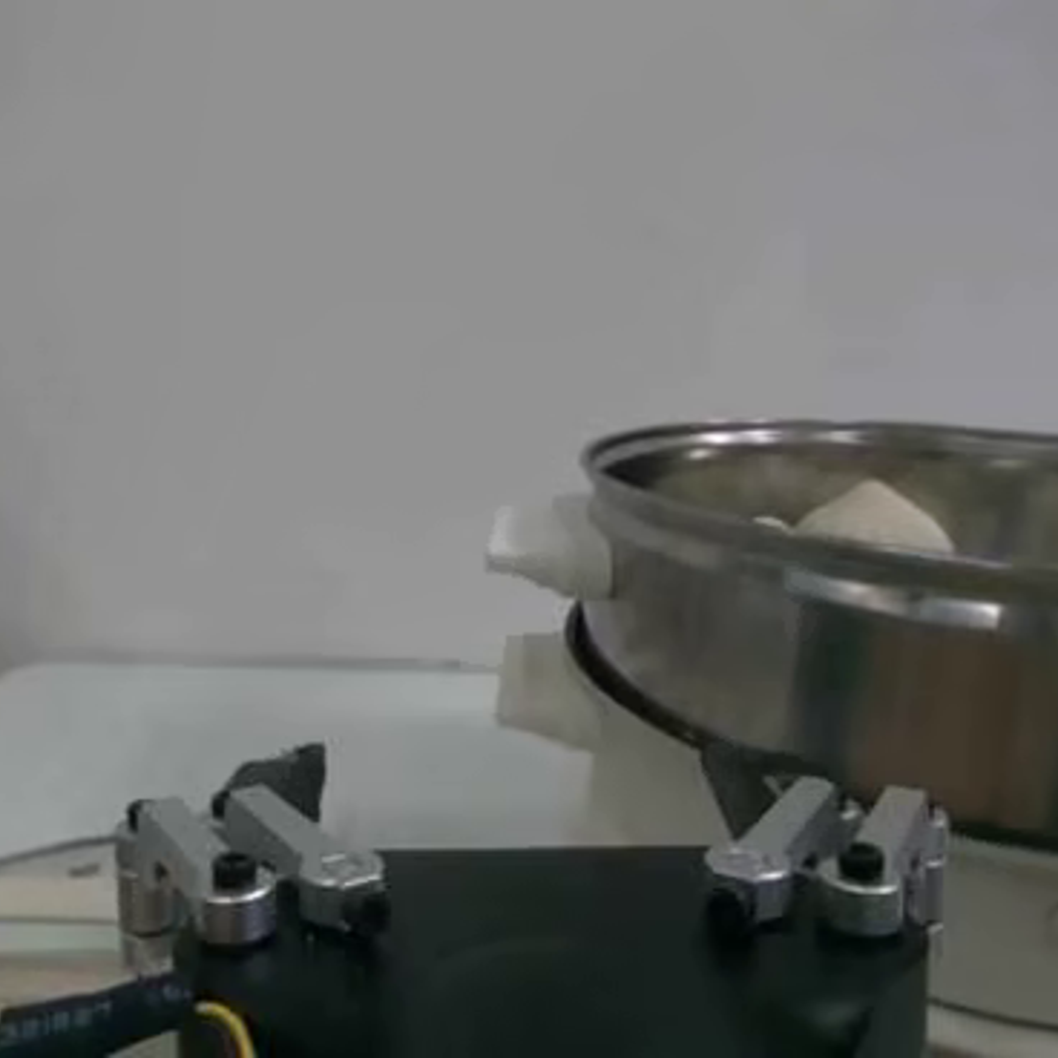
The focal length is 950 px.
Query: Let me know whether the white handle at x=547, y=544 exceeds 3 cm in width. Write 1 for yes and 0 for no.
Result: 1
Query: What depth does the camera see the white handle at x=547, y=544 at? In cm, please. Use a full sentence.
Result: The white handle at x=547, y=544 appears at a camera distance of 34.2 cm.
